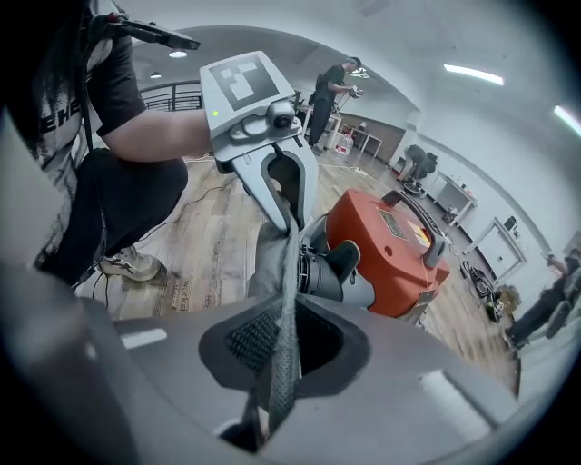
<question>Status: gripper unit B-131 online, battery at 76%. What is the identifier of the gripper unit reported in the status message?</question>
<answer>The gripper unit's identifier is B-131.</answer>
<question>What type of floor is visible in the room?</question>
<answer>The floor has a wood-plank appearance.</answer>
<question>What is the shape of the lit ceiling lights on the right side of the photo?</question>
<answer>They are long, narrow strips.</answer>
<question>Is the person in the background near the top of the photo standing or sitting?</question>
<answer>Standing upright</answer>
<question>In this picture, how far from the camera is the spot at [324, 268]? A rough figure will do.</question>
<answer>Estimated at 157 mm.</answer>
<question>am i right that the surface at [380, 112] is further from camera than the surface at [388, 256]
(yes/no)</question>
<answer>Yes.</answer>
